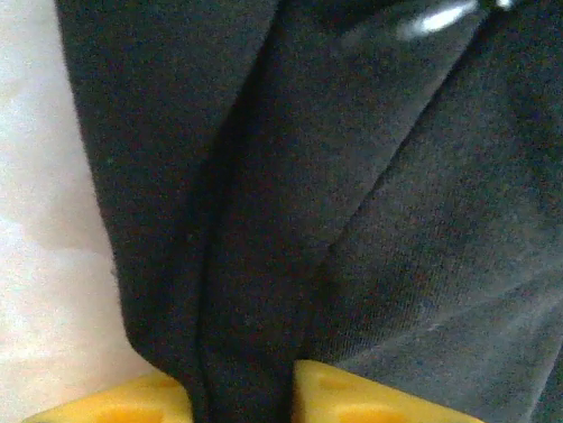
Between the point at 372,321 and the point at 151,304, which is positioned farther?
the point at 372,321

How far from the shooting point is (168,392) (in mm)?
73

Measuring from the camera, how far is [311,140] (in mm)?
76

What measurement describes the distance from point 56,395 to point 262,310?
4.0cm

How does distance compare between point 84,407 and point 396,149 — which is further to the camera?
point 396,149

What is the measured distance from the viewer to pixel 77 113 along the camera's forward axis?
0.060m

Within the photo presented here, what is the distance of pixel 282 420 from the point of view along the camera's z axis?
0.078m

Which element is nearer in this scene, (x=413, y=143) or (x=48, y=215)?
(x=48, y=215)

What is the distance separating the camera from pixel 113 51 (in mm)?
60

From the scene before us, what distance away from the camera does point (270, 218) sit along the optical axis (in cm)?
7.7

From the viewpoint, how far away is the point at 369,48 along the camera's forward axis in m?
0.077

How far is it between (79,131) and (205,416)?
0.154 ft

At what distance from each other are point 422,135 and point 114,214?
0.063m

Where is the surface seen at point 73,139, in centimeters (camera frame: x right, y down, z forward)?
(-3.0, -1.0, 6.1)

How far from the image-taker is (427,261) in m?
0.097

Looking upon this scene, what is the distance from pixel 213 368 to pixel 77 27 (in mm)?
56

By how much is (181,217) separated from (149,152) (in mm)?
12

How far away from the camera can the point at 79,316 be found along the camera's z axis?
0.072m

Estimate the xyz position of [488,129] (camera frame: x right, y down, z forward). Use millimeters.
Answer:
(46, -18, 101)

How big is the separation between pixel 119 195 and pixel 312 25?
0.041 metres

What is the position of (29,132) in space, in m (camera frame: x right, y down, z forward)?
(-0.035, -0.011, 0.058)
